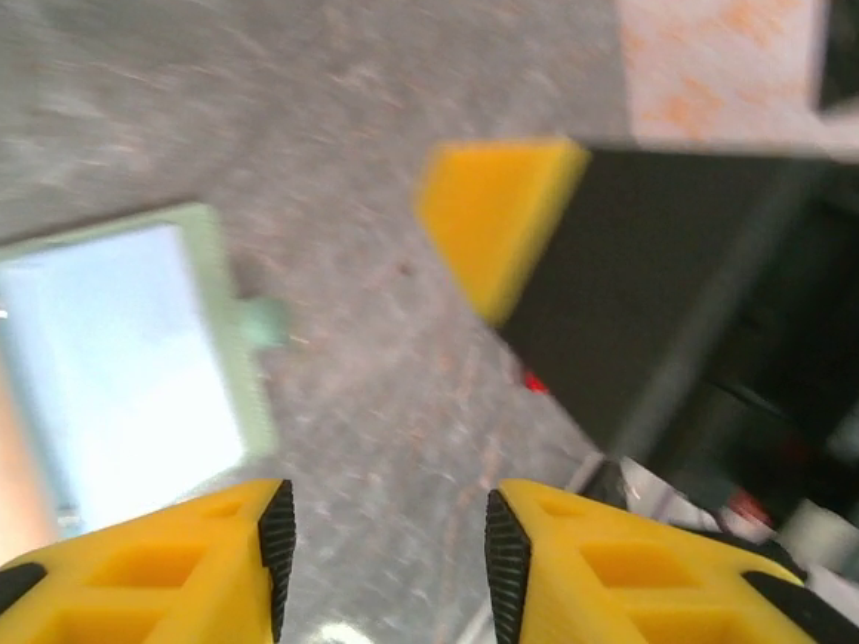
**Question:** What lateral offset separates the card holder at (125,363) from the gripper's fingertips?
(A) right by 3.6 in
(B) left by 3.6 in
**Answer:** B

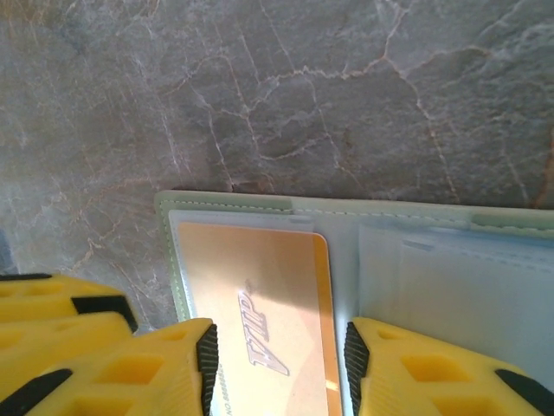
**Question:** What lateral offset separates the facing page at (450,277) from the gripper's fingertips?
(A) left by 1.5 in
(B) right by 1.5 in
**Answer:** B

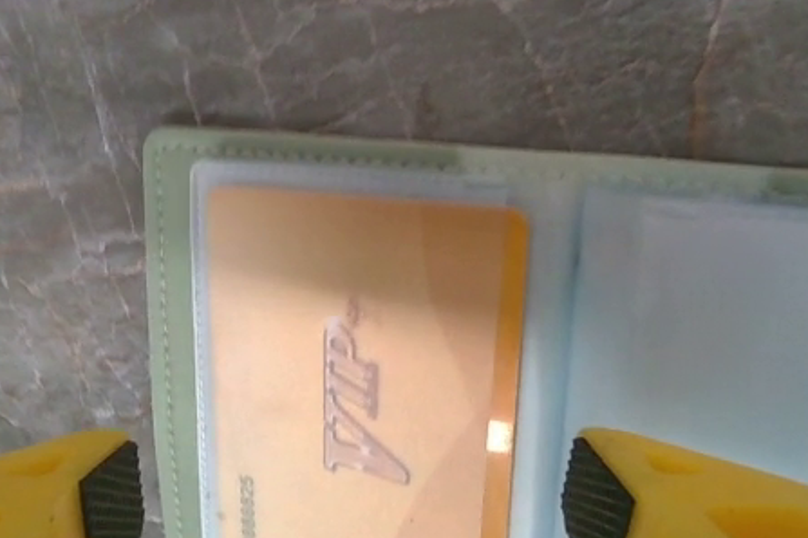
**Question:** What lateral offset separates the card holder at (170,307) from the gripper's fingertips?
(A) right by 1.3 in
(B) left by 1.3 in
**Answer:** B

